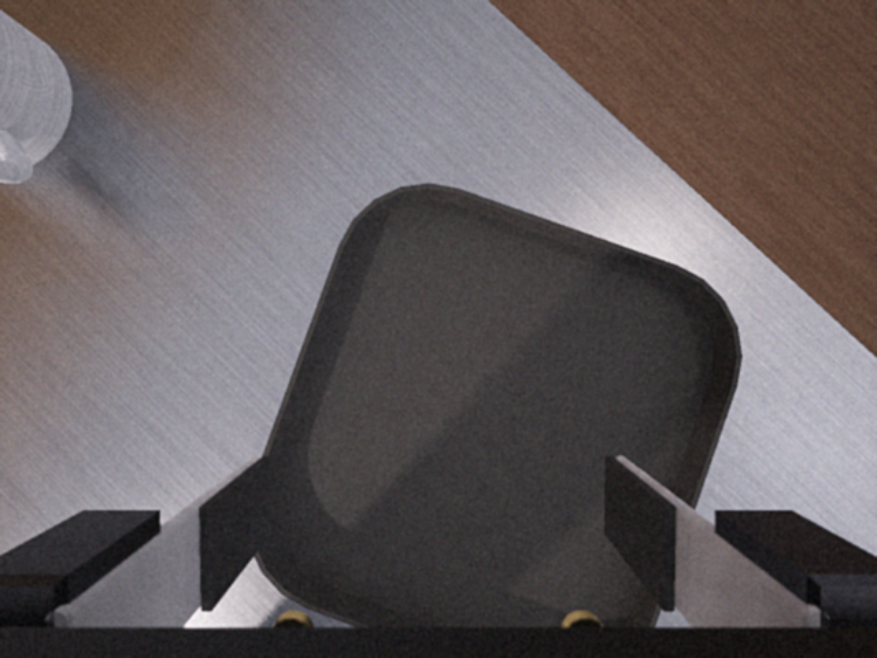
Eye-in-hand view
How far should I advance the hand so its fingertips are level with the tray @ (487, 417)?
~104 mm
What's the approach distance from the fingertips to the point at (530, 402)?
~104 mm
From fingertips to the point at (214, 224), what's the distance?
~194 mm
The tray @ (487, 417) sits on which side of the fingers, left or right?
Right
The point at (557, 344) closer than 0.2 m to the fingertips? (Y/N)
Y
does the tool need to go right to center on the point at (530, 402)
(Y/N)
Y
